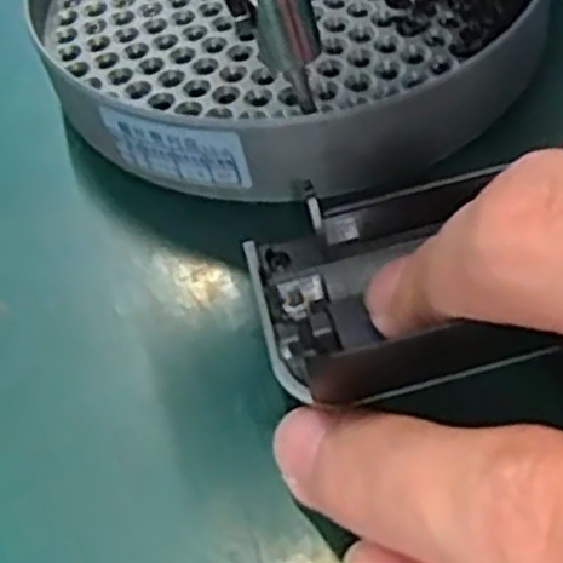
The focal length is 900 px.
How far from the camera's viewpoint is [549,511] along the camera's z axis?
3.56 inches

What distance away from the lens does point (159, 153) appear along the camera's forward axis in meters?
0.169

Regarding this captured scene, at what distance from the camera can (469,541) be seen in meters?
0.097

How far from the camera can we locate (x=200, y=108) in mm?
177

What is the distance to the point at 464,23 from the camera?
7.12 inches

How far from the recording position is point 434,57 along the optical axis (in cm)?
17.7

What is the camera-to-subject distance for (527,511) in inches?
3.61

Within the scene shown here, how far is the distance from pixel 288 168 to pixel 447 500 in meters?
0.079

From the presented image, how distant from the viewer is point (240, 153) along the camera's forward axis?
0.531 ft

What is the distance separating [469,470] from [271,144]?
0.078 m

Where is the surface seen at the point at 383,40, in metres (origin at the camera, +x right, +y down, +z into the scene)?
(0.021, -0.050, 0.183)

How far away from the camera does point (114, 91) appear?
183 millimetres

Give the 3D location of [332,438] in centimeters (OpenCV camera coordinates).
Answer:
(0.7, 2.1, 12.5)

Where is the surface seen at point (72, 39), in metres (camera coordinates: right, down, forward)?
(-0.046, -0.054, 0.196)
